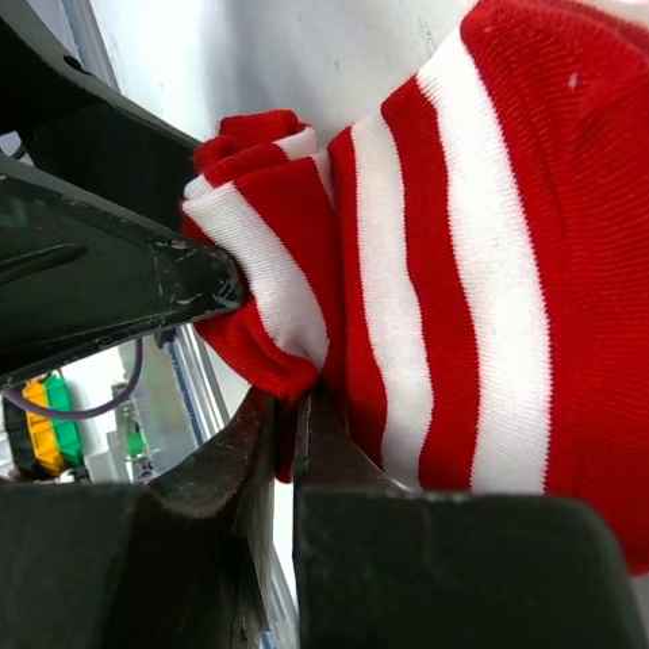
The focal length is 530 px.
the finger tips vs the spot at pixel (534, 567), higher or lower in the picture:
Higher.
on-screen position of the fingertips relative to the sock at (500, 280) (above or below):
Below.
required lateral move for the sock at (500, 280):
Right.
